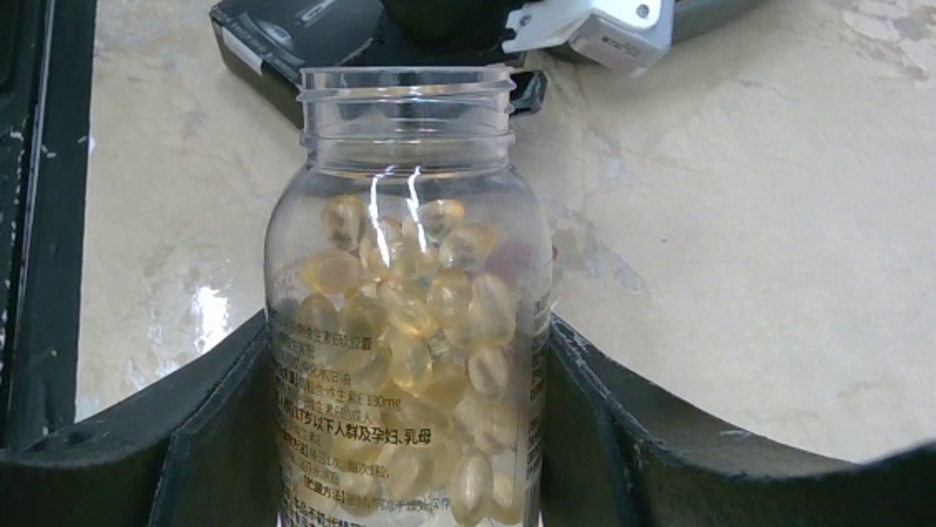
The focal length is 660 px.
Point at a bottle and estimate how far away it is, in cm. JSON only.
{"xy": [409, 246], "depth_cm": 9.8}
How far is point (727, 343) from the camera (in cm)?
38.3
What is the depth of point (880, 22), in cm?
50.2
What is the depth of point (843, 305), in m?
0.395
